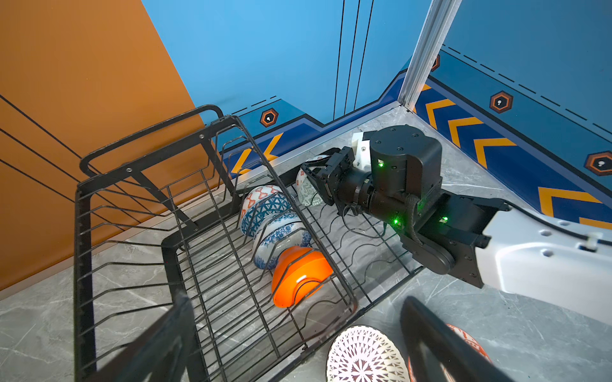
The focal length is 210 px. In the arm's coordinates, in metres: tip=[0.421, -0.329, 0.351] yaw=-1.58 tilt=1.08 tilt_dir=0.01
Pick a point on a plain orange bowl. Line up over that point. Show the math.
Plain orange bowl: at (302, 274)
Spot straight below the gripper: (304, 338)
Gap right in the image ≈ -0.002 m
Gap up in the image ≈ 0.076 m
Image right, in the arm's axes = (cos(yaw), sin(yaw)) = (cos(-1.58), sin(-1.58)) = (-0.009, -1.000)
Image up, in the arm's axes = (-sin(yaw), cos(yaw)) = (1.000, -0.009)
Move = gap right · image right + gap up · image up = -0.002 · (-0.009, -1.000) + 0.076 · (1.000, -0.009) = (0.076, 0.001) m
New position = tip + move = (0.421, -0.329) + (0.076, 0.001) = (0.497, -0.328) m
Distance to move = √(0.076² + 0.001²) = 0.076 m
Lined up to begin with (within 0.02 m)? 0.076 ≥ 0.02, so no
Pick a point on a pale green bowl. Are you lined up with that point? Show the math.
Pale green bowl: at (306, 191)
Spot straight below the gripper: (304, 338)
Gap right in the image ≈ 0.011 m
Gap up in the image ≈ 0.226 m
Image right, in the arm's axes = (cos(yaw), sin(yaw)) = (cos(-1.58), sin(-1.58)) = (-0.009, -1.000)
Image up, in the arm's axes = (-sin(yaw), cos(yaw)) = (1.000, -0.009)
Move = gap right · image right + gap up · image up = 0.011 · (-0.009, -1.000) + 0.226 · (1.000, -0.009) = (0.226, -0.013) m
New position = tip + move = (0.421, -0.329) + (0.226, -0.013) = (0.647, -0.342) m
Distance to move = √(0.226² + (-0.013)²) = 0.226 m
Lined up (within 0.02 m)? 0.226 ≥ 0.02, so no
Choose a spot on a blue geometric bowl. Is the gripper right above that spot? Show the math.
Blue geometric bowl: at (265, 212)
Spot straight below the gripper: (304, 338)
Gap right in the image ≈ -0.062 m
Gap up in the image ≈ 0.169 m
Image right, in the arm's axes = (cos(yaw), sin(yaw)) = (cos(-1.58), sin(-1.58)) = (-0.009, -1.000)
Image up, in the arm's axes = (-sin(yaw), cos(yaw)) = (1.000, -0.009)
Move = gap right · image right + gap up · image up = -0.062 · (-0.009, -1.000) + 0.169 · (1.000, -0.009) = (0.170, 0.060) m
New position = tip + move = (0.421, -0.329) + (0.170, 0.060) = (0.591, -0.269) m
Distance to move = √(0.170² + 0.060²) = 0.180 m
Lined up (within 0.02 m)? 0.180 ≥ 0.02, so no
